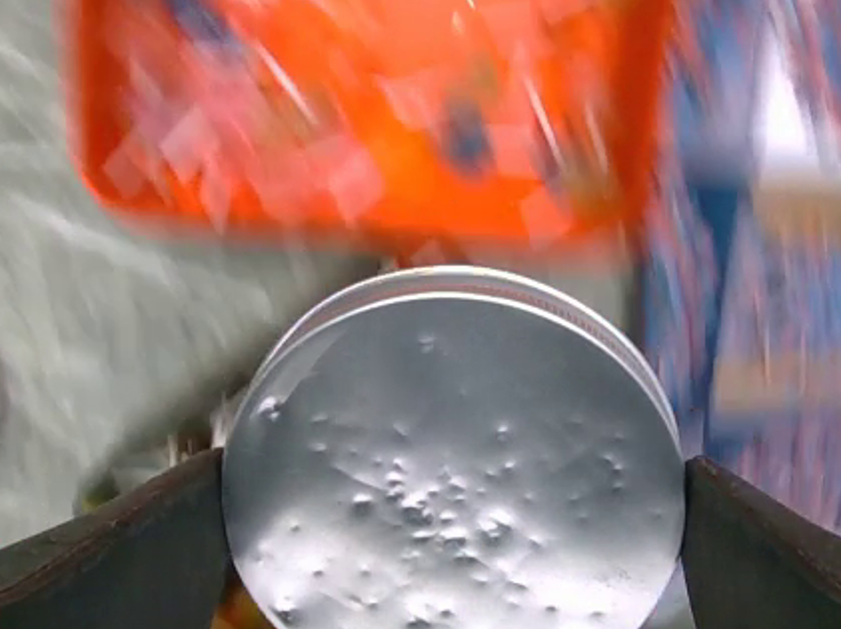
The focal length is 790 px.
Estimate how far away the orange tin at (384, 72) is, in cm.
27.5
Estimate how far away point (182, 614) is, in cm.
12.2
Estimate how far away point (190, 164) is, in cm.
27.9
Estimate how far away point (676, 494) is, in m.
0.132
